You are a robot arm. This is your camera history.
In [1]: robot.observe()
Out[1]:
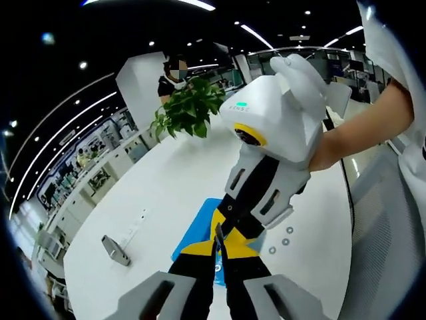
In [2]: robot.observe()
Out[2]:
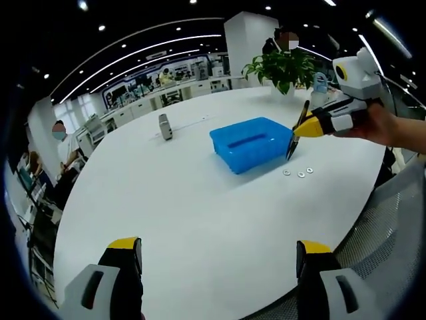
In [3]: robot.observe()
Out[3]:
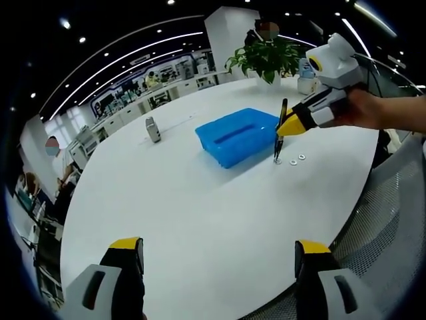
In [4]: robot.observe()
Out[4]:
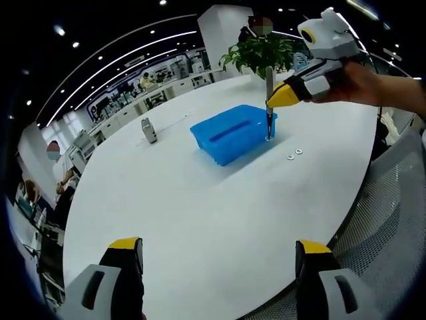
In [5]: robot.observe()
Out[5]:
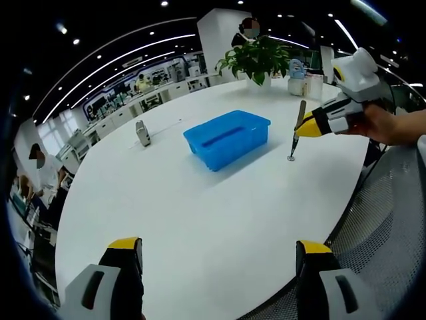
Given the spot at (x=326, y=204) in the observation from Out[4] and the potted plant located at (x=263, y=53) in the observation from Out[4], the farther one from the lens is the potted plant located at (x=263, y=53) in the observation from Out[4].
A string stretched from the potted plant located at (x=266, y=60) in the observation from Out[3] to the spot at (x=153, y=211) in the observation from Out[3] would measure 65.2 centimetres.
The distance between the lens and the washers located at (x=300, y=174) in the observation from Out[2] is 25.8 centimetres.
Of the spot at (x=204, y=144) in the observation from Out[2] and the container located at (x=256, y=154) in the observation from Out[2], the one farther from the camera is the spot at (x=204, y=144) in the observation from Out[2].
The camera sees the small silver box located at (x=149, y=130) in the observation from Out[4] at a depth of 39.8 centimetres.
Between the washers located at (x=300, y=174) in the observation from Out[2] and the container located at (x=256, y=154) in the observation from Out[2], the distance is 10.4 centimetres.
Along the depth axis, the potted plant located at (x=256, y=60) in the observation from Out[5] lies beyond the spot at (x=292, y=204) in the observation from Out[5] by 24.7 centimetres.
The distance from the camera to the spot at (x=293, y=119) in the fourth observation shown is 35.0 centimetres.
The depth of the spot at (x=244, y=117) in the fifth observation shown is 34.9 centimetres.
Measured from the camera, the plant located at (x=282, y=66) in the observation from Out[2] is 45.0 centimetres away.
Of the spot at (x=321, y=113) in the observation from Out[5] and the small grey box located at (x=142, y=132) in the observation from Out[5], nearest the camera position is the spot at (x=321, y=113) in the observation from Out[5].
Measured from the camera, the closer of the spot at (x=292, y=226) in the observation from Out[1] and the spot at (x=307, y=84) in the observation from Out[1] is the spot at (x=307, y=84) in the observation from Out[1].
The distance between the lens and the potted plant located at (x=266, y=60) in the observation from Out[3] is 42.7 centimetres.
